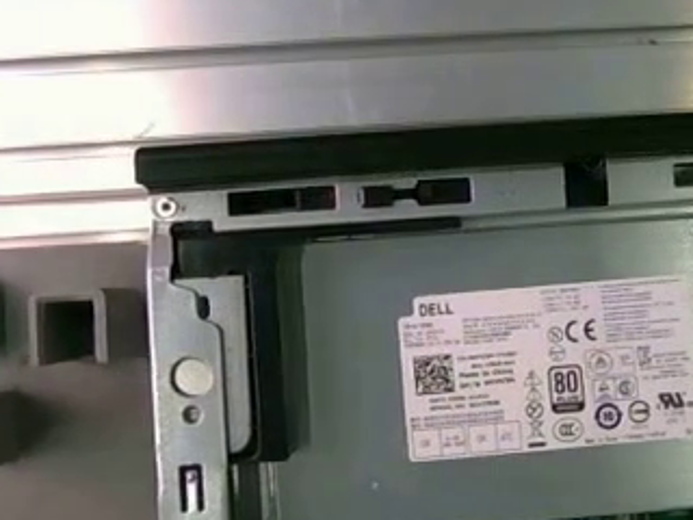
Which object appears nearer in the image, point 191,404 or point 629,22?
point 191,404

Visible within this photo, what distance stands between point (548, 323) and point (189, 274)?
9.2 centimetres

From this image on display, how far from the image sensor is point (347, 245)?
0.223 m

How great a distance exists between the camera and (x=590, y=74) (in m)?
0.380

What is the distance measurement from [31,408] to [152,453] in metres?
0.057

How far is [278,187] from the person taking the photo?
0.216 m

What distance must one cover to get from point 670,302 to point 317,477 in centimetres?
10.2

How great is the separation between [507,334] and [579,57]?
20.5 centimetres

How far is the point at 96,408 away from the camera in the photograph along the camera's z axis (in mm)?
383

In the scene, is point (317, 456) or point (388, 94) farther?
point (388, 94)

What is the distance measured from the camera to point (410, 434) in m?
0.221

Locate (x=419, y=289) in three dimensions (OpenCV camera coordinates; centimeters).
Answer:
(1.9, 0.8, 22.2)

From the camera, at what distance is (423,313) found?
8.73 inches

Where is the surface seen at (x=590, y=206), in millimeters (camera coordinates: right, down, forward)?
(62, -13, 212)

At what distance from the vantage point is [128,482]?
38.1cm

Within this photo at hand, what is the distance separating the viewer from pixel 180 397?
210 mm

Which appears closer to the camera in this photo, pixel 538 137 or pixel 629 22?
pixel 538 137

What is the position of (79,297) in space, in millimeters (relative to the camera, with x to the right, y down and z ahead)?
(-104, 15, 345)

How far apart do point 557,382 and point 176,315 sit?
9.8 centimetres

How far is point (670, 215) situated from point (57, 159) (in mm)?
278

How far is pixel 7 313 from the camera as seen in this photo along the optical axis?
387 mm
